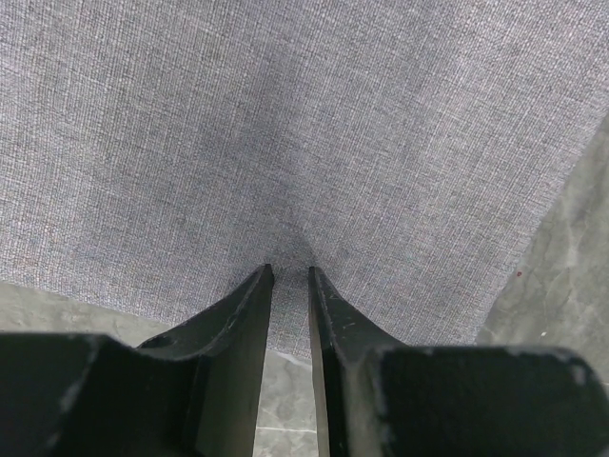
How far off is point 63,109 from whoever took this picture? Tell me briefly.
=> Estimated at 12.1 cm.
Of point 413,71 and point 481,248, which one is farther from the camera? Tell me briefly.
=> Point 481,248 lies farther out.
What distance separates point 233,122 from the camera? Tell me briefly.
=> The depth is 12.6 cm.
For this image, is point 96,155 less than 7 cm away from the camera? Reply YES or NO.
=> NO
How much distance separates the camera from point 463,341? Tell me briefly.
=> About 17.0 cm.
